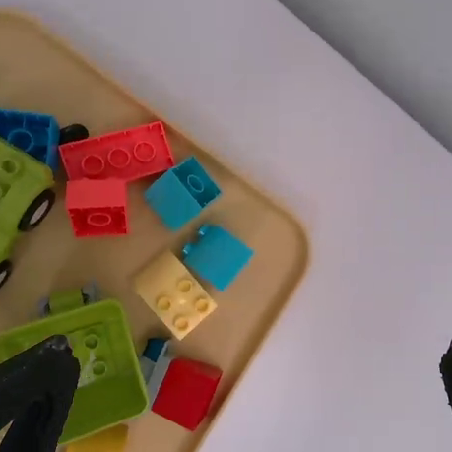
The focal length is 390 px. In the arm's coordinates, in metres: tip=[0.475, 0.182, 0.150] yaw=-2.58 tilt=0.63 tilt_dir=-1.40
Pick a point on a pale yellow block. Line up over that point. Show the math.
Pale yellow block: at (176, 293)
Spot straight below the gripper: (192, 302)
Error right in the image: about -0.009 m
Error up in the image: about 0.006 m
Image right, in the arm's axes = (cos(yaw), sin(yaw)) = (cos(-2.58), sin(-2.58)) = (-0.846, -0.533)
Image up, in the arm's axes = (-sin(yaw), cos(yaw)) = (0.533, -0.846)
Move = error right * image right + error up * image up = -0.009 * (-0.846, -0.533) + 0.006 * (0.533, -0.846) = (0.011, 0.000) m
Goal = tip + move = (0.475, 0.182) + (0.011, 0.000) = (0.486, 0.182) m
Distance to move = sqrt(0.011^2 + 0.000^2) = 0.011 m
Already lined up (within 0.02 m)? 0.011 < 0.02, so yes
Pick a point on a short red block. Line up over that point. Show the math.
Short red block: at (96, 205)
Spot straight below the gripper: (192, 302)
Error right in the image: about -0.056 m
Error up in the image: about 0.056 m
Image right, in the arm's axes = (cos(yaw), sin(yaw)) = (cos(-2.58), sin(-2.58)) = (-0.846, -0.533)
Image up, in the arm's axes = (-sin(yaw), cos(yaw)) = (0.533, -0.846)
Move = error right * image right + error up * image up = -0.056 * (-0.846, -0.533) + 0.056 * (0.533, -0.846) = (0.077, -0.018) m
Goal = tip + move = (0.475, 0.182) + (0.077, -0.018) = (0.552, 0.164) m
Distance to move = sqrt(0.077^2 + (-0.018)^2) = 0.079 m
Already lined up (within 0.02 m)? 0.079 >= 0.02, so no
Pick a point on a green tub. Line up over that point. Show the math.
Green tub: at (114, 382)
Spot straight below the gripper: (192, 302)
Error right in the image: about -0.044 m
Error up in the image: about -0.041 m
Image right, in the arm's axes = (cos(yaw), sin(yaw)) = (cos(-2.58), sin(-2.58)) = (-0.846, -0.533)
Image up, in the arm's axes = (-sin(yaw), cos(yaw)) = (0.533, -0.846)
Move = error right * image right + error up * image up = -0.044 * (-0.846, -0.533) + (-0.041) * (0.533, -0.846) = (0.015, 0.058) m
Goal = tip + move = (0.475, 0.182) + (0.015, 0.058) = (0.490, 0.240) m
Distance to move = sqrt(0.015^2 + 0.058^2) = 0.060 m
Already lined up (within 0.02 m)? 0.060 >= 0.02, so no
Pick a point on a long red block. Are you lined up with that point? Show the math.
Long red block: at (118, 155)
Spot straight below the gripper: (192, 302)
Error right in the image: about -0.047 m
Error up in the image: about 0.092 m
Image right, in the arm's axes = (cos(yaw), sin(yaw)) = (cos(-2.58), sin(-2.58)) = (-0.846, -0.533)
Image up, in the arm's axes = (-sin(yaw), cos(yaw)) = (0.533, -0.846)
Move = error right * image right + error up * image up = -0.047 * (-0.846, -0.533) + 0.092 * (0.533, -0.846) = (0.089, -0.053) m
Goal = tip + move = (0.475, 0.182) + (0.089, -0.053) = (0.564, 0.129) m
Distance to move = sqrt(0.089^2 + (-0.053)^2) = 0.104 m
Lined up (within 0.02 m)? 0.104 >= 0.02, so no
